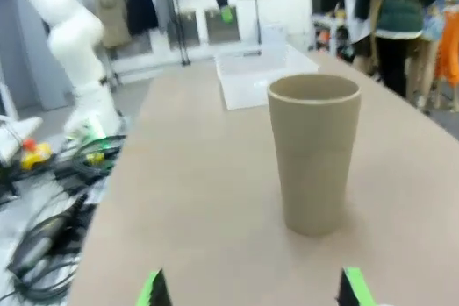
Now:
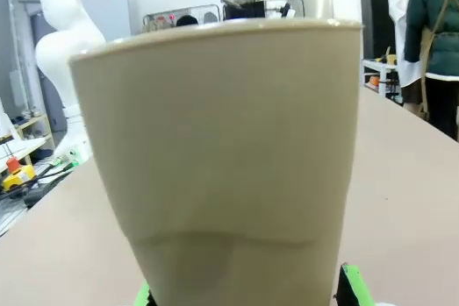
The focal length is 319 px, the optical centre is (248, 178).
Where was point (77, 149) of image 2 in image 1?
[89, 122]
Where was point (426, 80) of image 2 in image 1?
[375, 38]
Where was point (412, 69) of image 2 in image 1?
[362, 27]
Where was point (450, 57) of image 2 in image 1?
[397, 17]
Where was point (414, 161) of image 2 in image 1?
[373, 114]
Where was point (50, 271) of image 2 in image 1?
[170, 201]
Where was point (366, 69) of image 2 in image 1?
[316, 26]
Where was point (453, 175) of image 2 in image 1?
[399, 122]
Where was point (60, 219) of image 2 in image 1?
[148, 172]
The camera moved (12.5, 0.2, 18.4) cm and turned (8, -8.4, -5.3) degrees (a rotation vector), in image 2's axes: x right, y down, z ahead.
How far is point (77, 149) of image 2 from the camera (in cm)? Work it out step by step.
In image 1: (89, 122)
Lens distortion: too large to triangulate
Depth by eye ~ 75.9 cm
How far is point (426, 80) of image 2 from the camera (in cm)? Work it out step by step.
In image 1: (375, 38)
Lens distortion: too large to triangulate
Depth by eye ~ 157.8 cm
